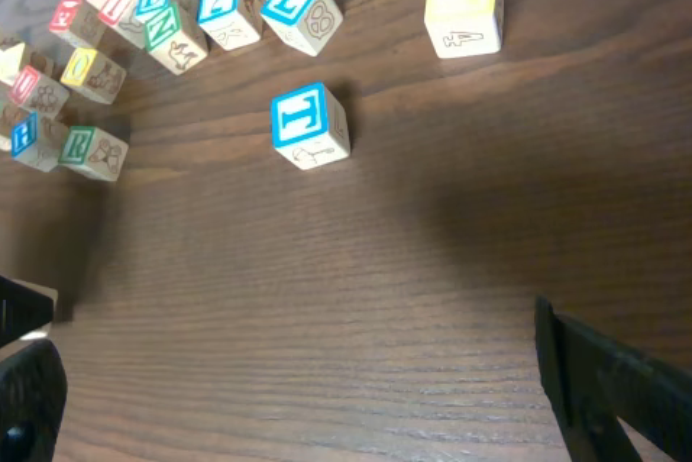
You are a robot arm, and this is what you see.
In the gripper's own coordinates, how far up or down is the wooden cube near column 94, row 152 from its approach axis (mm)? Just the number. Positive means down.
31
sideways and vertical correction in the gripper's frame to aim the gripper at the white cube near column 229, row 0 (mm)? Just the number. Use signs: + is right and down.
-37, -62
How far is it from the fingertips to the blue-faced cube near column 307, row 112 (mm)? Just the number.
158
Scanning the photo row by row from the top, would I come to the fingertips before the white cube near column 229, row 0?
no
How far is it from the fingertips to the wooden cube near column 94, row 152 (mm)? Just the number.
264
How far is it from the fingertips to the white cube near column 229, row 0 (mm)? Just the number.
251
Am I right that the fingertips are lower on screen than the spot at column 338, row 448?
no
